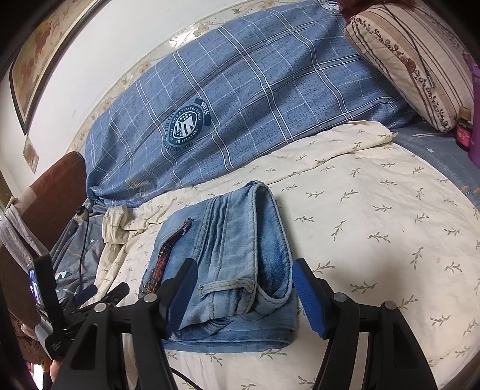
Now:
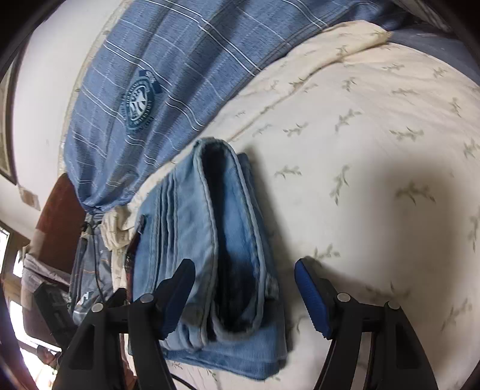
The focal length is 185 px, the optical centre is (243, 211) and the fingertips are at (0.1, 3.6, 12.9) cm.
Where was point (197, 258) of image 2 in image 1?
[241, 257]
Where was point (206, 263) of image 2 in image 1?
[249, 261]
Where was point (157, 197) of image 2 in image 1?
[208, 208]
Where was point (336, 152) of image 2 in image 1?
[338, 213]
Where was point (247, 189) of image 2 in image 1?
[281, 222]
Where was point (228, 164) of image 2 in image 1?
[268, 204]
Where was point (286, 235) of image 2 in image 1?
[300, 254]
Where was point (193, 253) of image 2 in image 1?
[237, 253]
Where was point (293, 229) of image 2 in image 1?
[305, 251]
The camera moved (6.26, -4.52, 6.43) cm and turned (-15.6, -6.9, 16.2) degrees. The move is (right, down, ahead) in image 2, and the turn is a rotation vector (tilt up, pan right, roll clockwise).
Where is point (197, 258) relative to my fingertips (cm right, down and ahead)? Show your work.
Match in image 1: (241, 257)
Lens distortion: small
Without the rotation = (241, 257) rotated by (15.6, 6.9, -16.2) degrees = (269, 202)
Shift in x = 269 - 197 = 72 px
Pixels from centre = 269 - 243 = 26 px
Depth = (focal length * move right - pixels from centre * move ahead) / shift = (185 * 6.26 - 26 * 6.43) / 72 = (1158.1 - 167.18) / 72 = 990.92 / 72 = 13.8 cm
Right of the camera ≈ -3.6 cm
Down from the camera ≈ 3.7 cm
From the fingertips = (right, down, depth) - fingertips = (-3.6, 3.7, 13.8) - (0.1, 3.6, 12.9) = (-3.7, 0.1, 0.9) cm
Between the fingers? maybe
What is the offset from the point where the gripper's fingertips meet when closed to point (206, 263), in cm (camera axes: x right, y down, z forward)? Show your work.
Match in image 1: (249, 261)
Lens distortion: small
Without the rotation = (249, 261) rotated by (15.6, 6.9, -16.2) degrees = (277, 204)
Shift in x = 277 - 206 = 71 px
Pixels from centre = 277 - 243 = 34 px
Depth = (focal length * move right - pixels from centre * move ahead) / shift = (185 * 6.26 - 34 * 6.43) / 71 = (1158.1 - 218.62) / 71 = 939.48 / 71 = 13.2 cm
Right of the camera ≈ -2.7 cm
Down from the camera ≈ 3.9 cm
From the fingertips = (right, down, depth) - fingertips = (-2.7, 3.9, 13.2) - (0.1, 3.6, 12.9) = (-2.8, 0.3, 0.3) cm
Between the fingers? maybe
